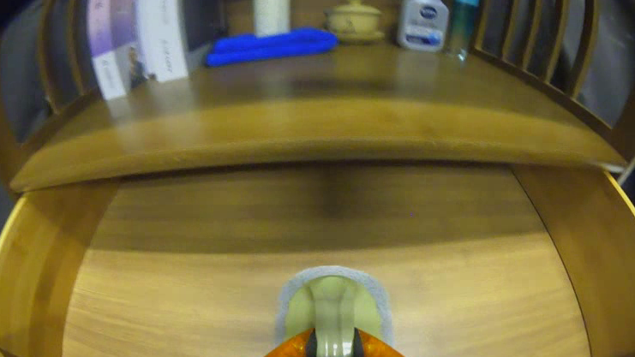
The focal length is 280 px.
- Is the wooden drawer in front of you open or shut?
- Open
- I want to know how far the folded blue cloth seen at (x=271, y=45) is from the camera. Reply in plain English.
- The depth at the folded blue cloth seen at (x=271, y=45) is 25.8cm.
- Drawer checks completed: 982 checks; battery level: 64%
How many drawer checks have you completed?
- I have completed 982 drawer checks.
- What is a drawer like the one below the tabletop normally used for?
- Storing things
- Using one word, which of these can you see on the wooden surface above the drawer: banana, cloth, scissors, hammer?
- Cloth
